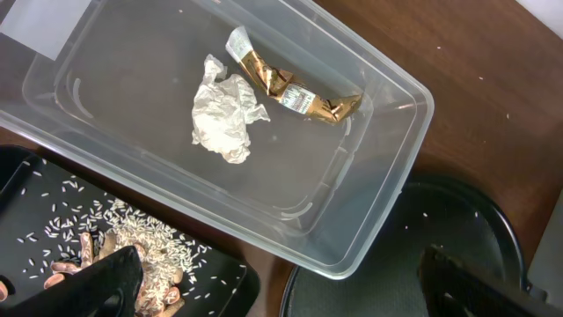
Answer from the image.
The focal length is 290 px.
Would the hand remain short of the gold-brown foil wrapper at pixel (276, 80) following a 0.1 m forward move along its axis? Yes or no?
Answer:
yes
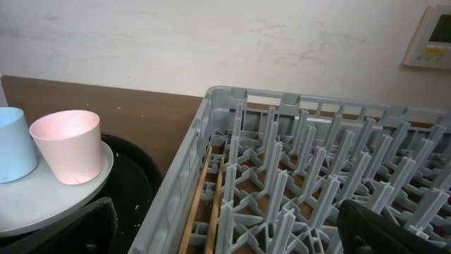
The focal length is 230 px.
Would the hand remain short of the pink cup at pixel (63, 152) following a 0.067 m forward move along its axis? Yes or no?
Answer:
yes
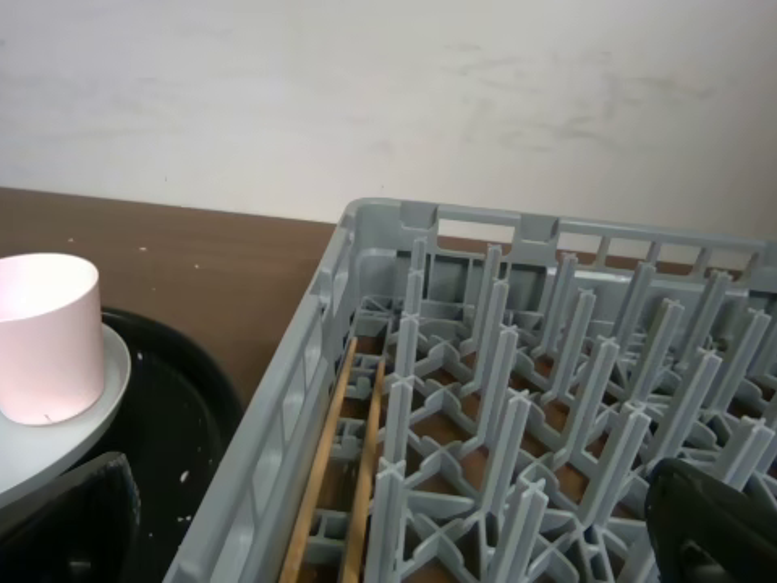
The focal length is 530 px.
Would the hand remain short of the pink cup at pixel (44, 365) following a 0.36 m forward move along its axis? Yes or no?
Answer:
no
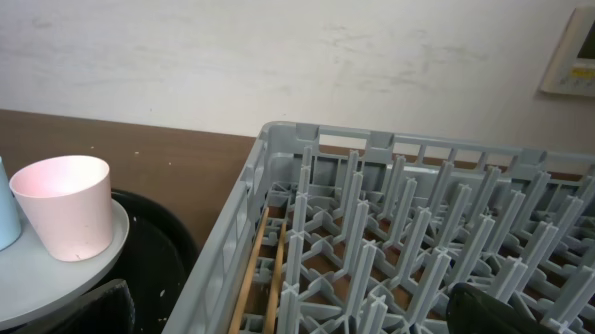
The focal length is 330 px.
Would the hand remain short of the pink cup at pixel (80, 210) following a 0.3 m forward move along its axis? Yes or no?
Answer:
no
